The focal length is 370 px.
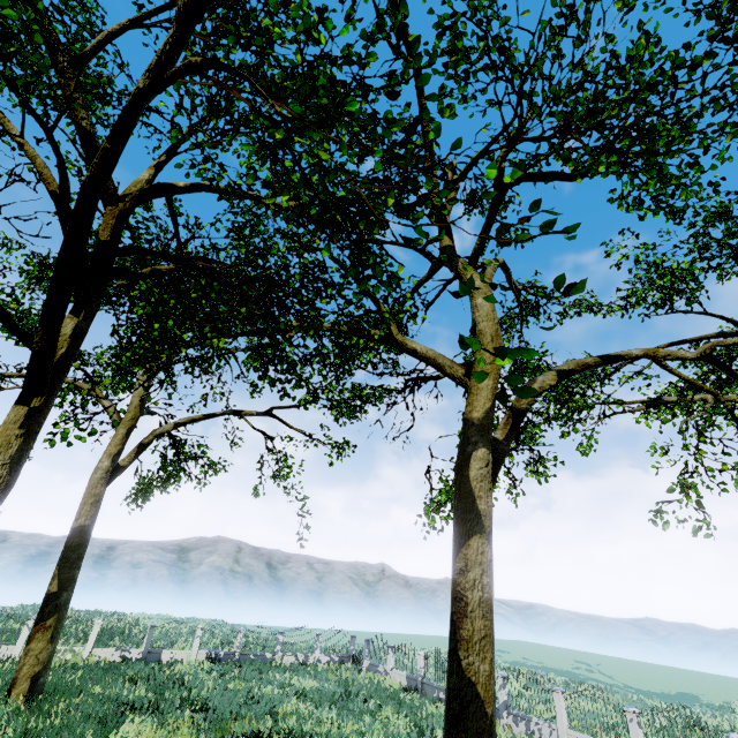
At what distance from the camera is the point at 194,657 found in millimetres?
24672

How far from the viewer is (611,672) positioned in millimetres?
46125

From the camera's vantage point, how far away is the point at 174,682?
19.6m

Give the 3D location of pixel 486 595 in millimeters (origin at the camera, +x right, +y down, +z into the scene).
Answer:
(2002, 3876, 6312)

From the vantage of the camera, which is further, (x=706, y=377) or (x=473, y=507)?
(x=706, y=377)

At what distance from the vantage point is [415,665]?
3253 centimetres

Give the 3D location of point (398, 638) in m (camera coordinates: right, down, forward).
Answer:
(4.78, 43.80, 60.03)

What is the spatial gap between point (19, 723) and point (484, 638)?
17.7 metres

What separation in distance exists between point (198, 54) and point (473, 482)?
12.2 m

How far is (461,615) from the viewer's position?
6.22 meters

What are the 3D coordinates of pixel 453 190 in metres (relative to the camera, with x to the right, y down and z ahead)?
(3.10, -6.52, 13.51)

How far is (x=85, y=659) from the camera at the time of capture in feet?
67.6

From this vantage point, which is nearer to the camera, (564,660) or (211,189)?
(211,189)

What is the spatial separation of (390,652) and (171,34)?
33112 mm

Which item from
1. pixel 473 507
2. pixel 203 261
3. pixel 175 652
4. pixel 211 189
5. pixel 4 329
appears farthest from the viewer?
pixel 175 652

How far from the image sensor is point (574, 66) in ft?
27.9

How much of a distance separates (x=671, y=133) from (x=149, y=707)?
25095 mm

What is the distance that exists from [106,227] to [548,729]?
2578cm

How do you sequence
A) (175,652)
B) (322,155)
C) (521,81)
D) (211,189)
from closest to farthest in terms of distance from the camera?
(322,155), (521,81), (211,189), (175,652)

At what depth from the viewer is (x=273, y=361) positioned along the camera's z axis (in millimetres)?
10000

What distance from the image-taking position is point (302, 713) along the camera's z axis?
695 inches

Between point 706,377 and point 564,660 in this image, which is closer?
point 706,377

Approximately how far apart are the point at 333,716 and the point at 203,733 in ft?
20.8
